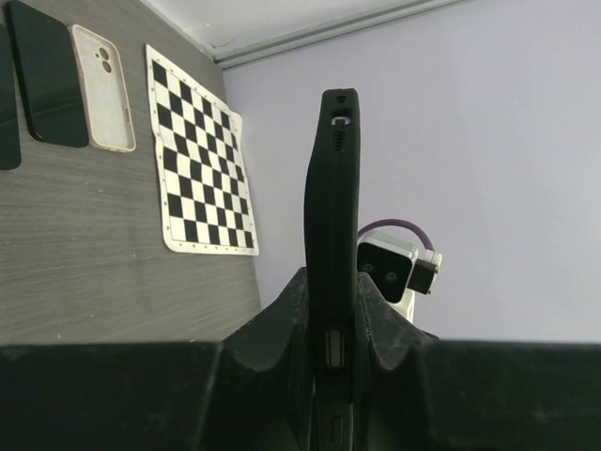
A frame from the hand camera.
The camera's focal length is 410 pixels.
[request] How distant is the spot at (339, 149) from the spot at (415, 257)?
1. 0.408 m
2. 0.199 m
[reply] 2
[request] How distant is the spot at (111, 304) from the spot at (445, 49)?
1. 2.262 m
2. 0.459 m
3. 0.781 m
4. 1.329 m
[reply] 3
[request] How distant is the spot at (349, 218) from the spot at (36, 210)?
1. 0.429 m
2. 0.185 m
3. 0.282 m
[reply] 1
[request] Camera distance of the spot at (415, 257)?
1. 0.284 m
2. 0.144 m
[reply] 1
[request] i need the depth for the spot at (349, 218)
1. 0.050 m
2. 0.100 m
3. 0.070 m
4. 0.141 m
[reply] 2
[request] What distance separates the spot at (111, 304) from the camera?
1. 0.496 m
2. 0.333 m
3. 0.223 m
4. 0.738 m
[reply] 1
